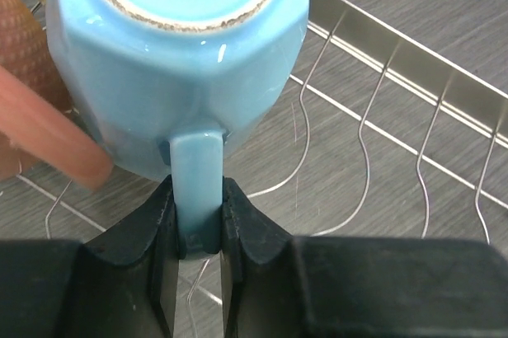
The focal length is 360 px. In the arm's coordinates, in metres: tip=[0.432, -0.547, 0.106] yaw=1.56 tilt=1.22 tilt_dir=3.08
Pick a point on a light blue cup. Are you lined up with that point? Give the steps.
Light blue cup: at (176, 16)
Going straight down, the gripper lands at: (198, 185)
Error right in the image ≈ -0.016 m
Error up in the image ≈ 0.020 m
Image right, in the arm's axes = (cos(yaw), sin(yaw)) = (cos(1.56), sin(1.56)) = (0.011, 1.000)
Image up, in the arm's axes = (-sin(yaw), cos(yaw)) = (-1.000, 0.011)
Move = error right · image right + error up · image up = -0.016 · (0.011, 1.000) + 0.020 · (-1.000, 0.011) = (-0.020, -0.016) m
New position = tip + move = (0.432, -0.547) + (-0.020, -0.016) = (0.412, -0.563) m
Length of the move = √((-0.020)² + (-0.016)²) = 0.026 m
Lined up (within 0.02 m)? 0.026 ≥ 0.02, so no
